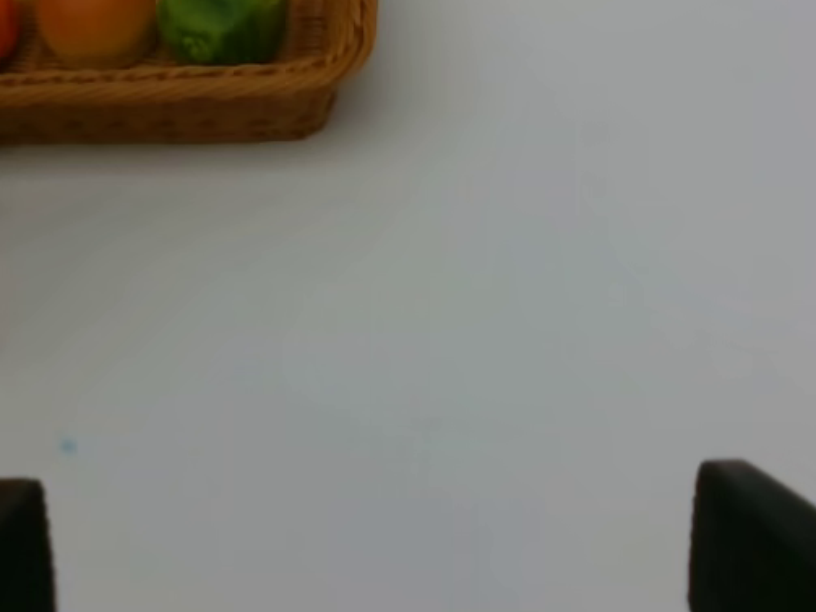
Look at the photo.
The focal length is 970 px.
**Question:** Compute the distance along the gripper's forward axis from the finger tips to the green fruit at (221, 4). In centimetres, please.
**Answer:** About 40.6 cm along the axis.

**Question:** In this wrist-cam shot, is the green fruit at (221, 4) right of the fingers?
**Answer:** No

